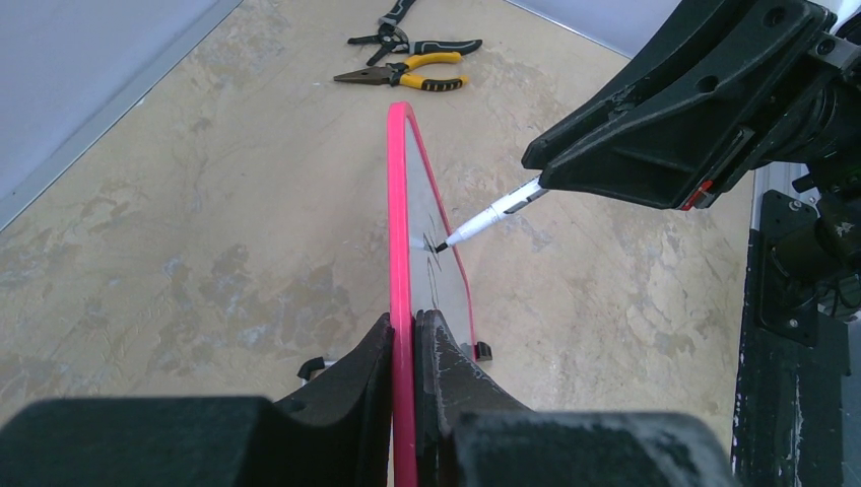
What side-to-side motion aligns the claw with the marker?
A: 5.4 centimetres right B: 5.4 centimetres left
Answer: A
Distance from the jaw tips to the marker along the approach axis?
A: 0.9 centimetres B: 8.3 centimetres C: 1.9 centimetres D: 4.0 centimetres
Answer: B
